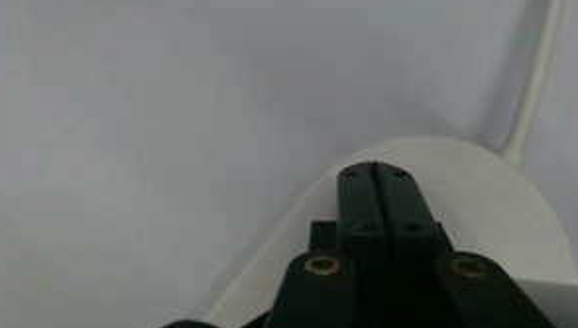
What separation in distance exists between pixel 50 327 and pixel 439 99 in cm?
14.8

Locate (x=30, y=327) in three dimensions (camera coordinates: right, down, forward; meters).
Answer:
(-0.072, 0.046, 0.127)

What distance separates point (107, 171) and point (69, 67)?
1.39 inches

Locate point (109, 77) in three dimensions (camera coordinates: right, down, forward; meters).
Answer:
(-0.057, -0.028, 0.142)

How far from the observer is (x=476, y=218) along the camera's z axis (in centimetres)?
12.5

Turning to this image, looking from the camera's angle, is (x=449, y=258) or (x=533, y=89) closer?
(x=449, y=258)

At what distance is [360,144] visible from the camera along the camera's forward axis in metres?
0.151

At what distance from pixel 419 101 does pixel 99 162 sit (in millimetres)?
112

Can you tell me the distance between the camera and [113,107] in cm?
14.1

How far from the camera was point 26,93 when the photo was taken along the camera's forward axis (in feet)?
0.450

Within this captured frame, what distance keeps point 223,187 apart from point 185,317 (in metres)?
0.041

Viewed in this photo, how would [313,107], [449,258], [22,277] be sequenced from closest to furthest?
[449,258]
[22,277]
[313,107]

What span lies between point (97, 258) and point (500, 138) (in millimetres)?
148

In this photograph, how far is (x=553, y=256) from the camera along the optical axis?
12.6cm

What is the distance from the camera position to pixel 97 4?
145mm

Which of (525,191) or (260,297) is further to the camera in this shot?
(525,191)

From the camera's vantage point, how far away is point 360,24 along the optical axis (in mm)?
160

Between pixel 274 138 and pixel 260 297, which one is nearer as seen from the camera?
pixel 260 297

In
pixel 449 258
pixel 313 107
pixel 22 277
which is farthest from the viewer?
pixel 313 107

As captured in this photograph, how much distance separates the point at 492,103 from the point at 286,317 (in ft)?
0.462

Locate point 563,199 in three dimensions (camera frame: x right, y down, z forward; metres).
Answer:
(0.111, 0.014, 0.162)

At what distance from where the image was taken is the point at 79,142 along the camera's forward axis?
0.450ft

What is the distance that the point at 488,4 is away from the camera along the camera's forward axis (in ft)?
0.566
